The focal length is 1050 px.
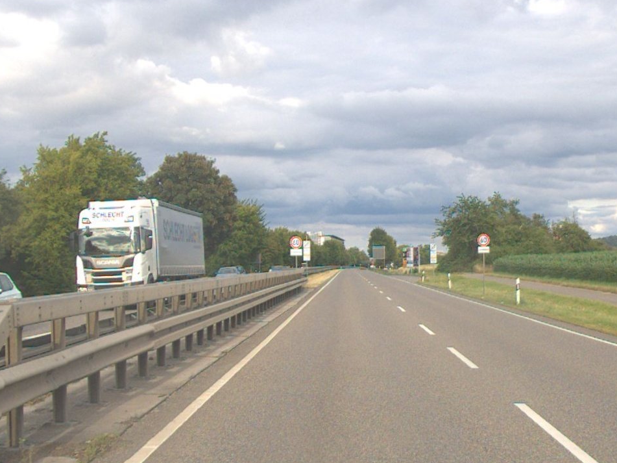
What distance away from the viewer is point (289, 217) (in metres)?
54.0

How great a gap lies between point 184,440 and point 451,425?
8.36 feet

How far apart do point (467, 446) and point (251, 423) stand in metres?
2.20

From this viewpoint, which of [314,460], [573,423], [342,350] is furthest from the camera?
[342,350]

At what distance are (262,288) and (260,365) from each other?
14.5 meters

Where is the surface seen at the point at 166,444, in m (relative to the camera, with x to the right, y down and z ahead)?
(-1.18, 1.70, 8.82)

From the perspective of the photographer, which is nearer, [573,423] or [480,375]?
[573,423]

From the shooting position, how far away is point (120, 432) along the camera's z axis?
9.05 metres

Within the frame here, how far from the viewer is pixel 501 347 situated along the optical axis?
19169 mm

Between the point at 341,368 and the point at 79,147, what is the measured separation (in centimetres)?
5998

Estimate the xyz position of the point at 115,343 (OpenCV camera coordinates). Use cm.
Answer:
(-193, 107, 1067)

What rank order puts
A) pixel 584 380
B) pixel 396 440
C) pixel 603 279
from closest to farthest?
pixel 396 440, pixel 584 380, pixel 603 279

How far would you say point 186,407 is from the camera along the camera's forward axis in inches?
431

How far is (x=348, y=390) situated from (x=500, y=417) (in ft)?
8.60

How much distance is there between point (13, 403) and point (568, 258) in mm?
68615

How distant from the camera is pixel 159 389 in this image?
40.8 feet

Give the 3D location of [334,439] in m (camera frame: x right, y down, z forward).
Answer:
(0.22, 1.70, 8.96)

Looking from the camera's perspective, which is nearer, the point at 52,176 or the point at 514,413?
the point at 514,413

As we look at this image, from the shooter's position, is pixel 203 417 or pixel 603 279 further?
pixel 603 279

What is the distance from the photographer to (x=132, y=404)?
1124cm

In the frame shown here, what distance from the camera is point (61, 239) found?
217 feet

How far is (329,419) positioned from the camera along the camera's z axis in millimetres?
10216

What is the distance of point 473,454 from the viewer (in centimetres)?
834
